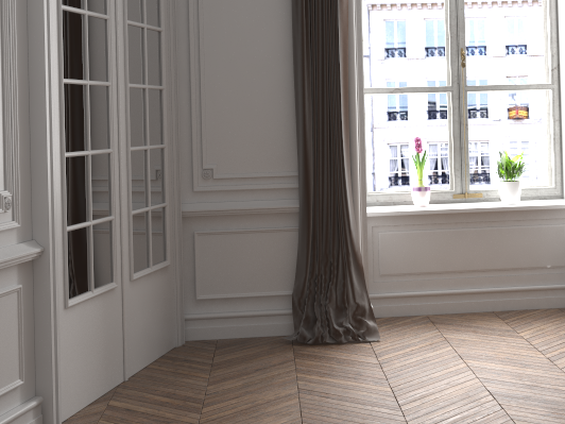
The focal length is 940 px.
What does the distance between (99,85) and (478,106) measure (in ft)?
17.8

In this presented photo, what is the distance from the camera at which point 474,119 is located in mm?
9267

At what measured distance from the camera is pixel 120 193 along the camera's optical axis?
490 cm

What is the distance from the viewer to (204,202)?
5770mm

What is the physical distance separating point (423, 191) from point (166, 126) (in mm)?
1816

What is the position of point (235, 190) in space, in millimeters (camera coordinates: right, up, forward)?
(-283, 132, 5765)

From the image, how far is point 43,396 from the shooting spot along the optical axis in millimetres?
4247

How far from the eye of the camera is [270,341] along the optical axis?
5.69 metres

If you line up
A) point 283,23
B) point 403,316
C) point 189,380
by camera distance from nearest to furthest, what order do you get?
1. point 189,380
2. point 283,23
3. point 403,316

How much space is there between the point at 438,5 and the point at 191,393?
224 inches

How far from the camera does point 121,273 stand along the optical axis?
4.94 m

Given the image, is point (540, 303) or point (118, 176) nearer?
point (118, 176)

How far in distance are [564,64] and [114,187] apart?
128 inches

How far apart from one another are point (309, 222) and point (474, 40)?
432 centimetres

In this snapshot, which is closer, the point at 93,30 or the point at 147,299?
the point at 93,30

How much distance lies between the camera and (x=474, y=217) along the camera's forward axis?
6.16 m

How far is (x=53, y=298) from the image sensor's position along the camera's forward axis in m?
4.24

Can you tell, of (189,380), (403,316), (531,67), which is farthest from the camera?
(531,67)

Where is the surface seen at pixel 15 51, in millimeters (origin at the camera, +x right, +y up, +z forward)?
(-1108, 671, 3986)

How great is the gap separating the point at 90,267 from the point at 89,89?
840 millimetres

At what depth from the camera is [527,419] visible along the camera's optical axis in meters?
4.03

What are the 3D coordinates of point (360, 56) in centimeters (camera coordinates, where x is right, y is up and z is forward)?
(48, 95, 569)
